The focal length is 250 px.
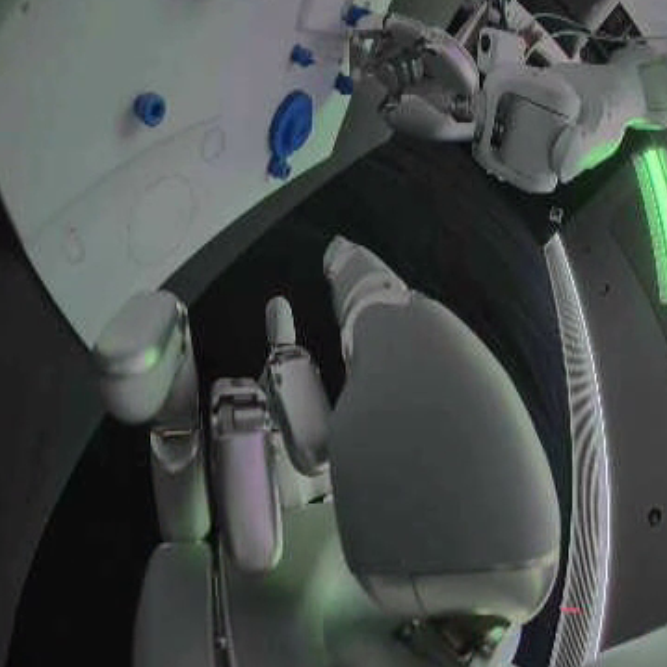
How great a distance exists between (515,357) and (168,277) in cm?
136.5

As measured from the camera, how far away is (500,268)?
1377mm

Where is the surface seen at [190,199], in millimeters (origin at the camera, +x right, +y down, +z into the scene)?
(-118, -90, 178)

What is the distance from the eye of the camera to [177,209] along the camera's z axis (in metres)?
0.170

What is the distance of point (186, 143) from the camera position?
0.141 metres

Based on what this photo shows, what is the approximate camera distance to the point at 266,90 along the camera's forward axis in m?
0.174

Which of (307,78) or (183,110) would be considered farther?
(307,78)

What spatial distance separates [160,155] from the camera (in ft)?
0.414

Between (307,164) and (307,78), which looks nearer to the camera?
(307,78)

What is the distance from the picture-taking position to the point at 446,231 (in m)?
1.246

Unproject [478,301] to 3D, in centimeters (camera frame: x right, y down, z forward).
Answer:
(70.0, -13.2, 108.8)

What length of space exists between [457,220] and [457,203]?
20.7cm

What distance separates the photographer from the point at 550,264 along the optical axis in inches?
79.55

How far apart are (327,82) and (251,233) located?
0.184 m

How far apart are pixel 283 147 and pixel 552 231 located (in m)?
3.260

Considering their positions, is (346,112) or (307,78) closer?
(307,78)

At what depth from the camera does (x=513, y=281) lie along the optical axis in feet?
4.589

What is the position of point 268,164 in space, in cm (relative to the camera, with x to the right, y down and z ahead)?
(-7.3, -15.2, 25.3)

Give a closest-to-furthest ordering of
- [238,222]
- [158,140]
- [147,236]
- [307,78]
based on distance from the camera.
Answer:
[158,140] < [147,236] < [307,78] < [238,222]

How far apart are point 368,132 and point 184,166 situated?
465 mm

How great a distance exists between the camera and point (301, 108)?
21.5cm

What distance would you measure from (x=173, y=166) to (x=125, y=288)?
8.3 cm

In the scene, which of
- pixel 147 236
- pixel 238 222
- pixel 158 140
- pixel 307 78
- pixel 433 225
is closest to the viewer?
pixel 158 140
